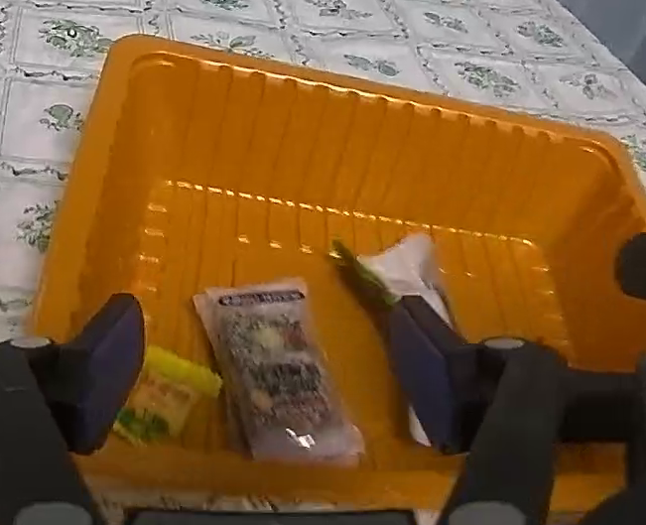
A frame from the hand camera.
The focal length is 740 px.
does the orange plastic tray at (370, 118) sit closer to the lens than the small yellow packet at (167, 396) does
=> No
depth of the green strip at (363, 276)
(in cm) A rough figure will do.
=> It's roughly 34 centimeters from the lens.
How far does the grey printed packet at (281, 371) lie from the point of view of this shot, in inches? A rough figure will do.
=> I'd estimate 11 inches.
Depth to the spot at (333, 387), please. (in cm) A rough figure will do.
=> Looks like 28 centimeters.
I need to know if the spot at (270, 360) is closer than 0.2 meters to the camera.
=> No
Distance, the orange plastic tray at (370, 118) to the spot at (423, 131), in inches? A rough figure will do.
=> It's about 1 inch.
